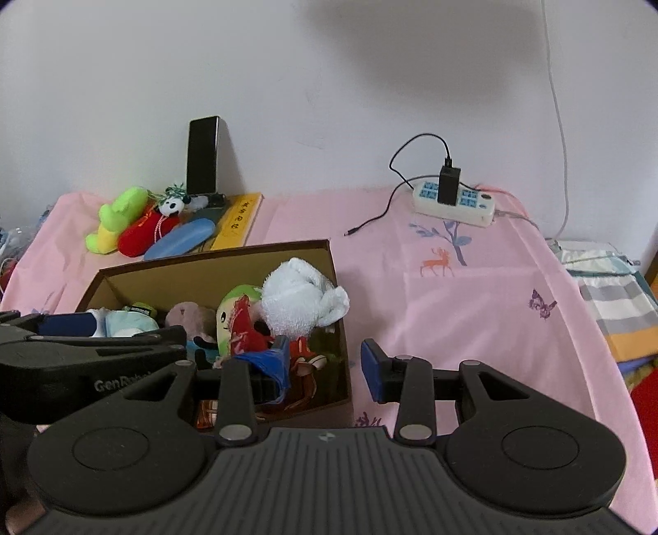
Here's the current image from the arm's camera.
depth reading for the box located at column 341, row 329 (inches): 9.6
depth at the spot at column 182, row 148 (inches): 22.5
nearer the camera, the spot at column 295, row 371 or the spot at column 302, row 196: spot at column 295, row 371
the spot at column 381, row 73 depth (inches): 19.1
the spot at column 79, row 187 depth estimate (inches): 23.7
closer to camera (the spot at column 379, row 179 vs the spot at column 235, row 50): spot at column 235, row 50
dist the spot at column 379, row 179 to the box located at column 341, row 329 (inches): 18.3
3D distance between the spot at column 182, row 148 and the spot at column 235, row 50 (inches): 9.4
